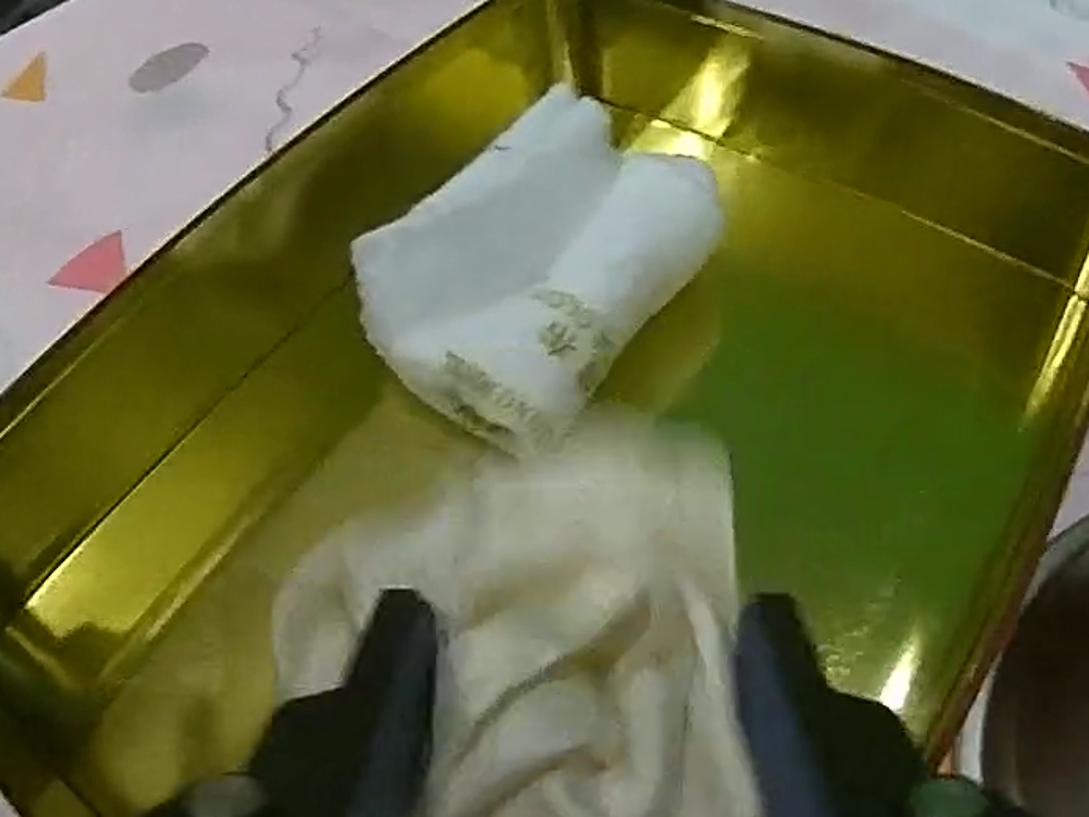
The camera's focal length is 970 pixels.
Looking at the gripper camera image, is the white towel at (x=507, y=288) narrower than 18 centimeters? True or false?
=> True.
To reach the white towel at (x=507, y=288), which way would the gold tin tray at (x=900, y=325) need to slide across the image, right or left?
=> left
